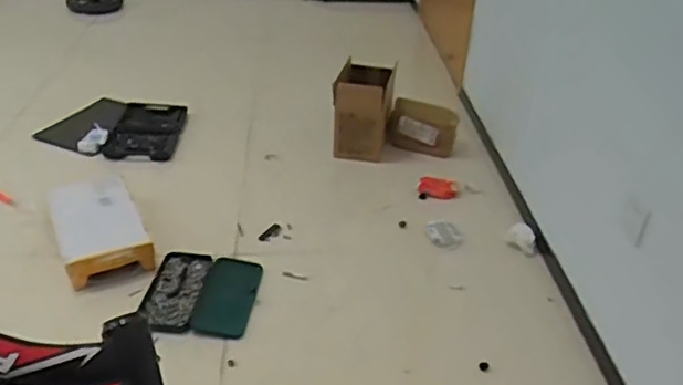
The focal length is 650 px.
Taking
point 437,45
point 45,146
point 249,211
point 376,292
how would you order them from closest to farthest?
point 376,292 < point 249,211 < point 45,146 < point 437,45

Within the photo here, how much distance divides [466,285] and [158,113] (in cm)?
117.2

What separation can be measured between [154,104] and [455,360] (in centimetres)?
132.2

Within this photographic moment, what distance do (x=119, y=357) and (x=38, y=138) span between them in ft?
4.399

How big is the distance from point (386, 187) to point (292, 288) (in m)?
0.405

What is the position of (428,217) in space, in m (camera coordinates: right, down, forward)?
(0.220, 0.063, 1.655)

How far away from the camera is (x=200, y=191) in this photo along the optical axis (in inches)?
71.37

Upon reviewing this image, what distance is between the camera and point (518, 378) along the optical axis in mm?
1327

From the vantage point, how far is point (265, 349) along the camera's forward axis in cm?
135.1

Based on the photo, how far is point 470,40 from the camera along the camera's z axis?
7.050 ft

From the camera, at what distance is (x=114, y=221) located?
1548 mm

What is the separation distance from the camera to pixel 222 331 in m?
1.389

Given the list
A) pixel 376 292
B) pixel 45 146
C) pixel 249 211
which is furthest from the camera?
pixel 45 146

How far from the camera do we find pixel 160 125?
6.783 feet

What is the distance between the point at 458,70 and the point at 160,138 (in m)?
1.046

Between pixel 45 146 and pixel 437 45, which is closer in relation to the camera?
pixel 45 146

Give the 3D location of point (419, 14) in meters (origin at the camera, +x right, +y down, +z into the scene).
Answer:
(0.318, -0.723, 2.659)

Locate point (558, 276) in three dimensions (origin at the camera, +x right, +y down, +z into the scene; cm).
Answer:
(50.2, 19.3, 150.9)

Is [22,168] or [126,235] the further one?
[22,168]

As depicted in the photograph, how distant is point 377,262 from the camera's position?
1557 mm

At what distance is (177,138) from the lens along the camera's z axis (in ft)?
6.622

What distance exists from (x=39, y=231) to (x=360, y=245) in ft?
2.630

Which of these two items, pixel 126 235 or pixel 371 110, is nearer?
pixel 126 235
